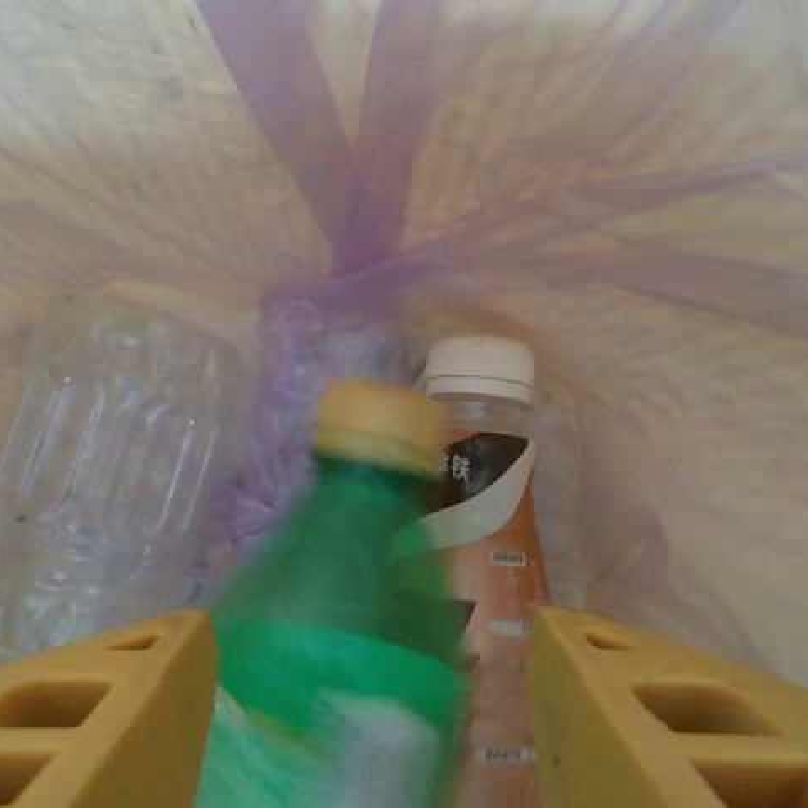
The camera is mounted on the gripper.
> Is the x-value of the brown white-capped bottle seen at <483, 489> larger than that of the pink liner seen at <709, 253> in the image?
no
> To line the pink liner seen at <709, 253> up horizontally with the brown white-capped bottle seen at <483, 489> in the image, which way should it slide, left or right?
left
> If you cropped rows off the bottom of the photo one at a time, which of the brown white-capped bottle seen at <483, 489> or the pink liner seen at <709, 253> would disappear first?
the brown white-capped bottle
